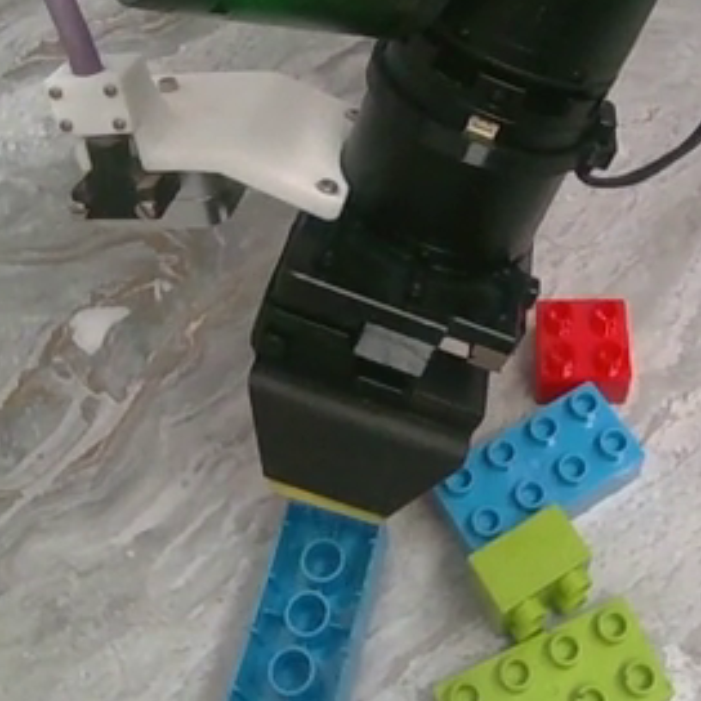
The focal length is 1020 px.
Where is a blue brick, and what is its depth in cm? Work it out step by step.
Position in the image: (570, 454)
Opposite edges: (451, 525), (625, 423)
Apparent span = √((625 - 451)² + (525 - 423)²) = 202 px
Actual span ≈ 6.4 cm
Depth = focal length × actual span / apparent span = 1020 × 6.4 / 202 = 32.3 cm
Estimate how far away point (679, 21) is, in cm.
46.4
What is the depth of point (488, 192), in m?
0.241
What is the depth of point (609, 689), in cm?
29.2
